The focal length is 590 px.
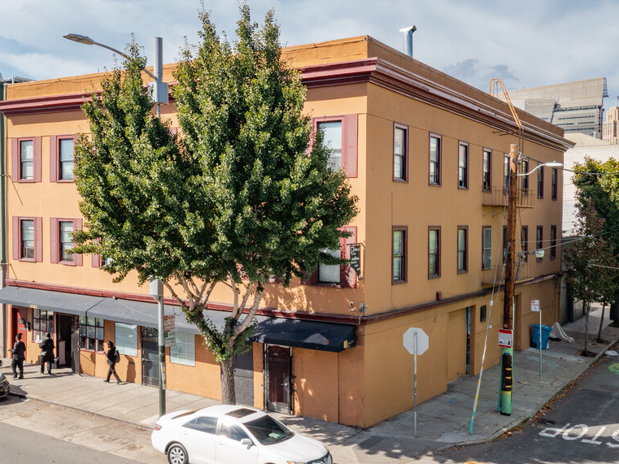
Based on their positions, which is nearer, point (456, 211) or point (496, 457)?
point (496, 457)

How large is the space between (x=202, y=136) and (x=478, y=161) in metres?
14.0

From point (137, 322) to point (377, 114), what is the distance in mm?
10694

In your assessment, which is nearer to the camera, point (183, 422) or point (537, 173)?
point (183, 422)

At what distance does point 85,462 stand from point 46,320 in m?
11.4

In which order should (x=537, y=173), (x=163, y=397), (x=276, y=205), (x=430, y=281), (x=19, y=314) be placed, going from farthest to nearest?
(x=537, y=173), (x=19, y=314), (x=430, y=281), (x=163, y=397), (x=276, y=205)

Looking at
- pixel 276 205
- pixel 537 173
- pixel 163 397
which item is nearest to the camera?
pixel 276 205

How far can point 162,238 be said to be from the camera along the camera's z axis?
1393cm

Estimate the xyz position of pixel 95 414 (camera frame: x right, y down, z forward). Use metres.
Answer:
(-6.61, 5.65, 17.95)

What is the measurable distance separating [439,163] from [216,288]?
9.09 m

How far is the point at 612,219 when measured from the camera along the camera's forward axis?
1374 inches

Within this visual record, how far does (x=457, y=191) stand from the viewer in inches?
889

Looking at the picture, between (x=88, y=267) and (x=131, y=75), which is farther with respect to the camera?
(x=88, y=267)

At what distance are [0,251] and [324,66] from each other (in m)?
16.8

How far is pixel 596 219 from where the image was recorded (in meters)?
31.6

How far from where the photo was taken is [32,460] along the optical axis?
13.9 metres

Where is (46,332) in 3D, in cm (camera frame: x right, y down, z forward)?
(-1087, 417, 2388)

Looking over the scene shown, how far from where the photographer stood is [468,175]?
76.5 ft

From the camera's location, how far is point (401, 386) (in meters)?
18.9

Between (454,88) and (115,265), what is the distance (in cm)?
1407

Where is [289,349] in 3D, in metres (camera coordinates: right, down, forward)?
(-0.64, 3.64, 18.15)

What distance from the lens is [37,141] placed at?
2352 centimetres

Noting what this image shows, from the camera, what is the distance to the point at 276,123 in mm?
13809
